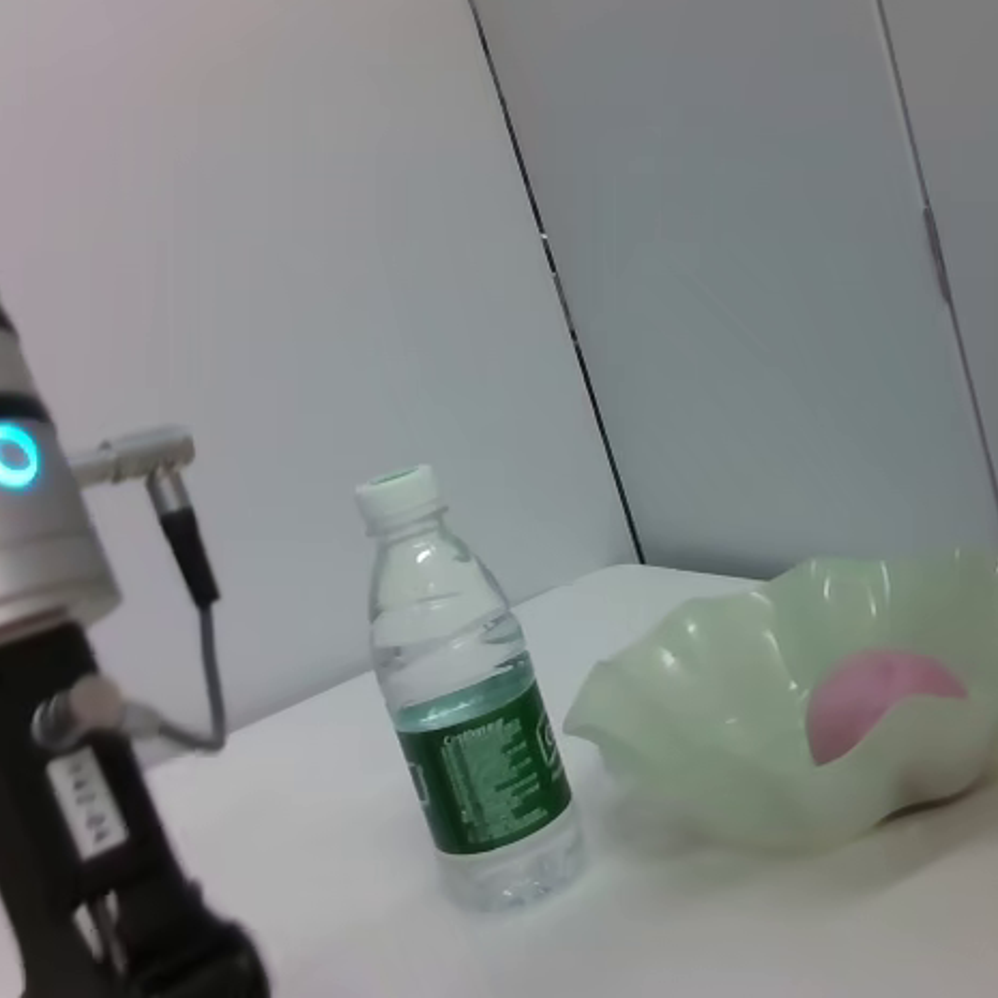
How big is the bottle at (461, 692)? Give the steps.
Physical size ≈ 17.7 cm
Edge pixels: (390, 474), (529, 900)
Size in pixels = √((529 − 390)² + (900 − 474)²) = 448 px
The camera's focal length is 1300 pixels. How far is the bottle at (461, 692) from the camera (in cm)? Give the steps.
Distance from the camera = focal length × physical size ÷ size in pixels = 1300 × 17.7 ÷ 448 = 51.4 cm
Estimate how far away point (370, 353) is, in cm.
90.8
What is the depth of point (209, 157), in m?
0.850
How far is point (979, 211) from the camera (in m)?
0.609
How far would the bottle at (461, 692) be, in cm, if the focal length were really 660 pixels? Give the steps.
Distance from the camera = focal length × physical size ÷ size in pixels = 660 × 17.7 ÷ 448 = 26.1 cm
